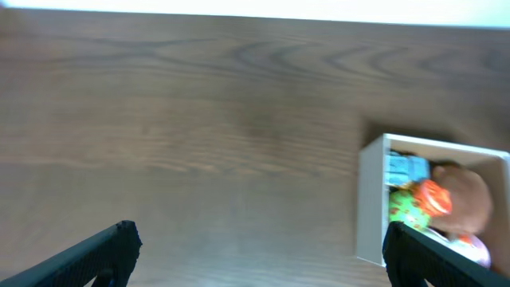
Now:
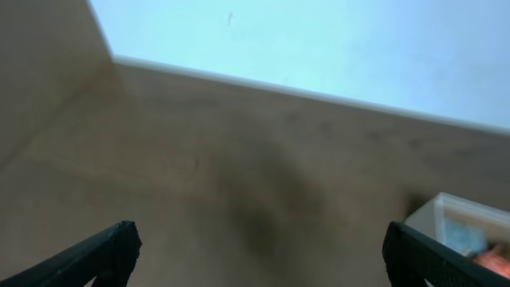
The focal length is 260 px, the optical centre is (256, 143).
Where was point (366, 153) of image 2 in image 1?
[322, 83]
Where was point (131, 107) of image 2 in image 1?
[54, 75]
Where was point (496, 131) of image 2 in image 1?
[464, 29]
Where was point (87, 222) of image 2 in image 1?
[51, 214]
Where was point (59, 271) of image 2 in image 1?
on the gripper
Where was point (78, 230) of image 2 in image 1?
[46, 223]
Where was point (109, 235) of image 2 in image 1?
on the gripper
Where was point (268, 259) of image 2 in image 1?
[231, 214]
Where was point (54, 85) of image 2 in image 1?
out of view
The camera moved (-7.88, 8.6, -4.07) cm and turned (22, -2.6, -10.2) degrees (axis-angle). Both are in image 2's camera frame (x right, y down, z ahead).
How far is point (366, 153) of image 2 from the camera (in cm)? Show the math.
Same point in image 1: (322, 83)
Lens distortion: small
Without the rotation = (322, 83) rotated by (-22, 2.6, 10.2) degrees = (335, 197)
Disparity in y = 197 - 153 = 44 px
Pixels from centre = 197 - 143 = 54 px
Depth = (focal length · move down - pixels from centre · move ahead) / disparity = (260 · 8.6 - 54 · (-4.07)) / 44 = (2236 - (-219.78)) / 44 = 2455.78 / 44 = 55.8 cm
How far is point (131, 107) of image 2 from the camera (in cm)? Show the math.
Same point in image 1: (54, 75)
Lens distortion: small
Without the rotation = (54, 75) rotated by (-22, 2.6, 10.2) degrees = (86, 146)
Disparity in x = 86 - 131 = -45 px
Pixels from centre = 86 - 256 = -170 px
Depth = (focal length · move right - pixels from centre · move ahead) / disparity = (260 · (-7.88) - (-170) · (-4.07)) / (-45) = (-2048.8 - 691.9) / (-45) = -2740.7 / (-45) = 60.9 cm
